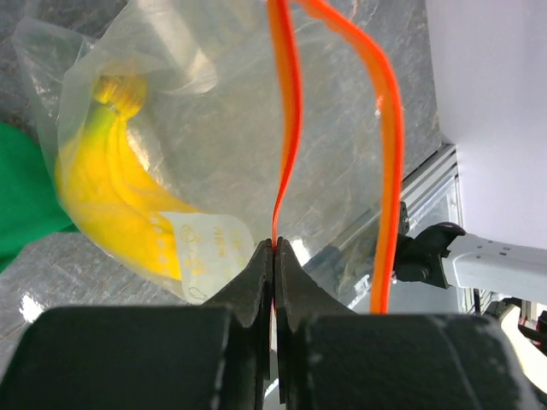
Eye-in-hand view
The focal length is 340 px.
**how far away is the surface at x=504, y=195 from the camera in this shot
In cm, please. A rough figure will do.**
69

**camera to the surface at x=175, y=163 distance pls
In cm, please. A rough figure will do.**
35

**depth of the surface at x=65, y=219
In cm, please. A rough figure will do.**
28

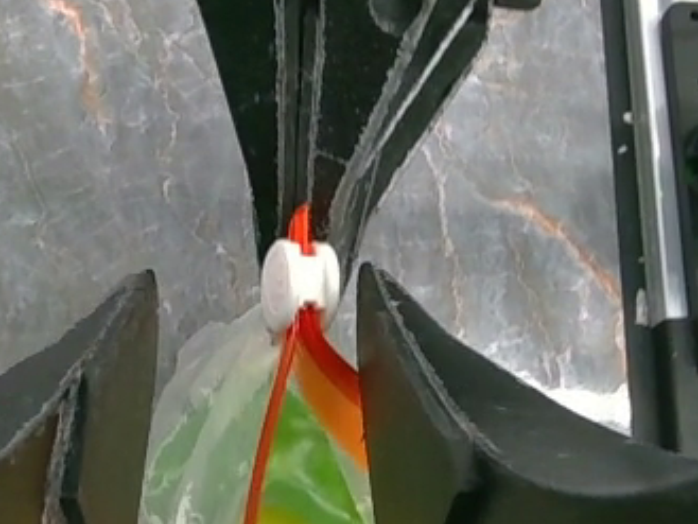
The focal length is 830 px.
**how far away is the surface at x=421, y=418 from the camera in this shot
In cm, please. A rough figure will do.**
10

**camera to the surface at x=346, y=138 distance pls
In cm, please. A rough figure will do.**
14

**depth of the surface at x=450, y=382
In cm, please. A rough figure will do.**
10

